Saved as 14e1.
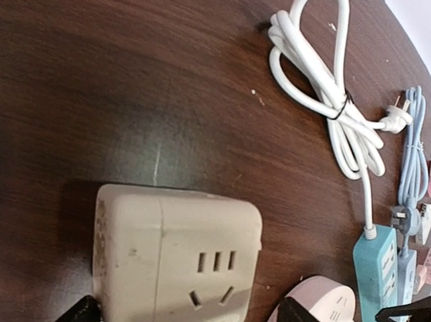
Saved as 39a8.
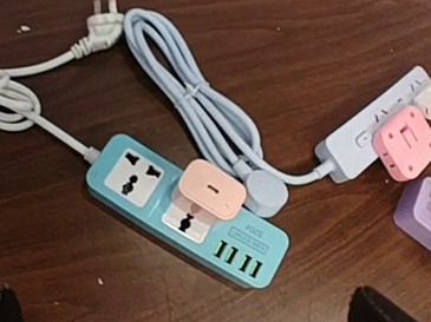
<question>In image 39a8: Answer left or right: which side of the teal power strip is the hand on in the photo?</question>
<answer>Right.</answer>
